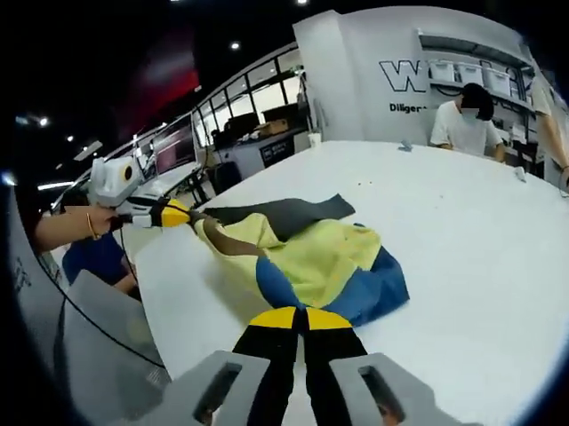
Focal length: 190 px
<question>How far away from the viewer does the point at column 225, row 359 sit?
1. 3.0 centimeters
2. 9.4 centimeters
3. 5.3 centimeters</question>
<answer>3.</answer>
